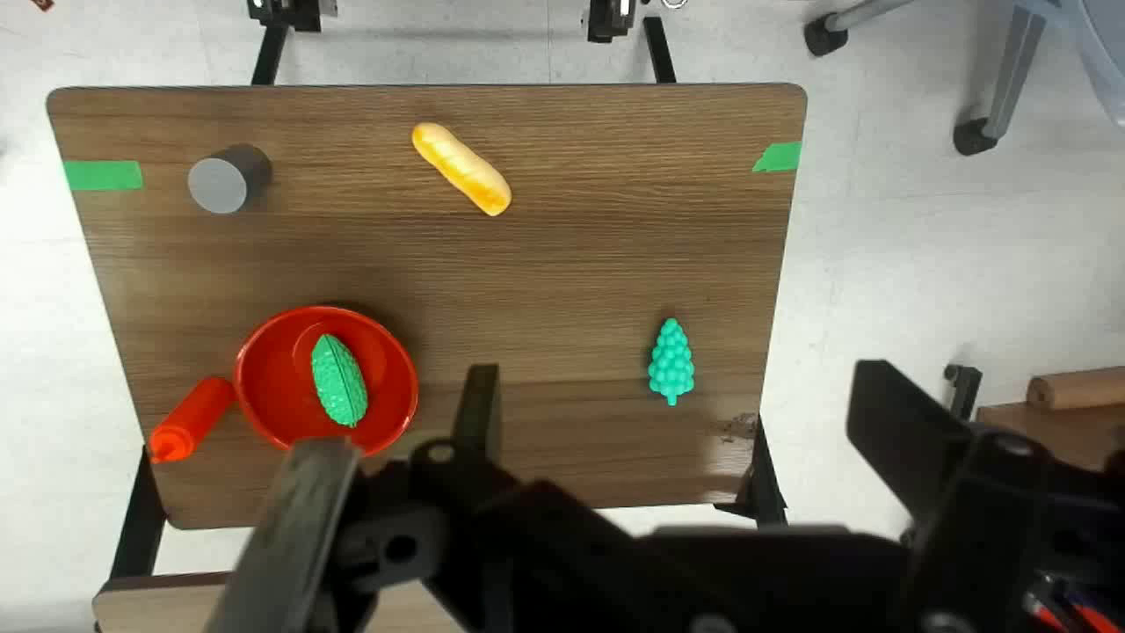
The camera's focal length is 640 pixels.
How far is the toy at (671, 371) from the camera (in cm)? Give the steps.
True size ≈ 8.6 cm
Endpoints: (671, 318), (671, 405)
Apparent size = 405 − 318 = 87 px
Distance from the camera = focal length × true size ÷ apparent size = 640 × 8.6 ÷ 87 = 63.3 cm
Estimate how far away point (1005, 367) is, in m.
1.578
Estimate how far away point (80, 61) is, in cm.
109.8
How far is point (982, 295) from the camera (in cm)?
149.2
